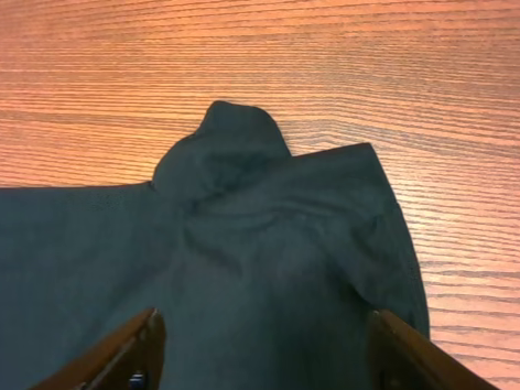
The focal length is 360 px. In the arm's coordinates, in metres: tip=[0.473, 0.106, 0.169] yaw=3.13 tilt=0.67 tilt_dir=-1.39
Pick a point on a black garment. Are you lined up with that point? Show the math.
Black garment: pixel (256, 244)
Going straight down, the gripper lands at: (299, 297)
Gap right in the image ~ -0.032 m
Gap up in the image ~ 0.039 m
Image right, in the arm's axes = (cos(yaw), sin(yaw)) = (cos(3.13), sin(3.13)) = (-1.000, 0.012)
Image up, in the arm's axes = (-sin(yaw), cos(yaw)) = (-0.012, -1.000)
Move = gap right * image right + gap up * image up = -0.032 * (-1.000, 0.012) + 0.039 * (-0.012, -1.000) = (0.032, -0.039) m
Target = tip + move = (0.473, 0.106) + (0.032, -0.039) = (0.505, 0.067) m
Length of the move = sqrt(0.032**2 + (-0.039)**2) = 0.050 m
Lined up (within 0.02 m)? 0.050 >= 0.02, so no
